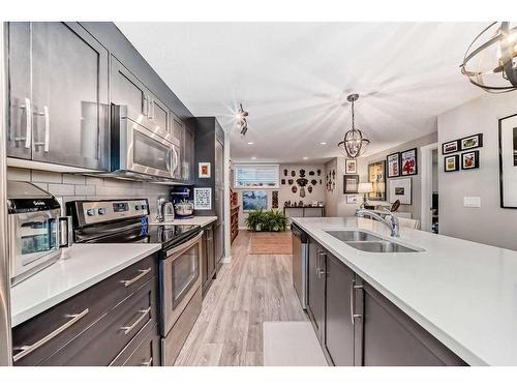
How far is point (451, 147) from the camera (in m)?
3.10
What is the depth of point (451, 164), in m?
2.96
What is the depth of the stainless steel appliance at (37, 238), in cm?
85.8
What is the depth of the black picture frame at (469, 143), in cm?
271.5
